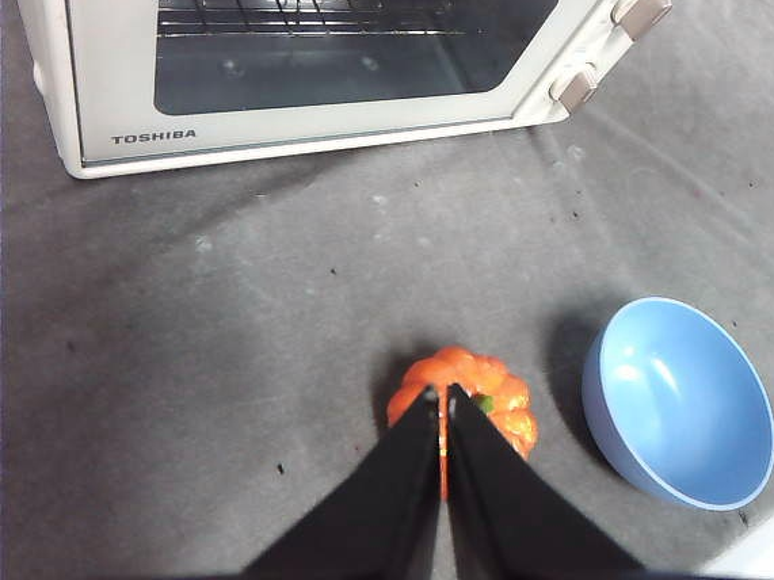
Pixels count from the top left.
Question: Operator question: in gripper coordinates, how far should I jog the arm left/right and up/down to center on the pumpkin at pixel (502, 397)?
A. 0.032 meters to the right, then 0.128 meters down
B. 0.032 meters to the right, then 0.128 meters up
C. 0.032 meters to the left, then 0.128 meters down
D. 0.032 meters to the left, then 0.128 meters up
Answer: A

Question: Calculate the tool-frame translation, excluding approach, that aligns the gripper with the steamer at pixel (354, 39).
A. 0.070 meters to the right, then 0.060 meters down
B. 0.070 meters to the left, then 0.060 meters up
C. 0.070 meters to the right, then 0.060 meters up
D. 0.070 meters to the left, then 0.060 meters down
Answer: B

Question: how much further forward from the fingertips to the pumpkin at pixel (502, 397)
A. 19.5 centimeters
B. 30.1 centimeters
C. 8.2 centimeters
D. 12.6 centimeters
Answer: A

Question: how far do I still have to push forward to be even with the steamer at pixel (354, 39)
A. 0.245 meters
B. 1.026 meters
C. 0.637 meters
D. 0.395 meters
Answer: D

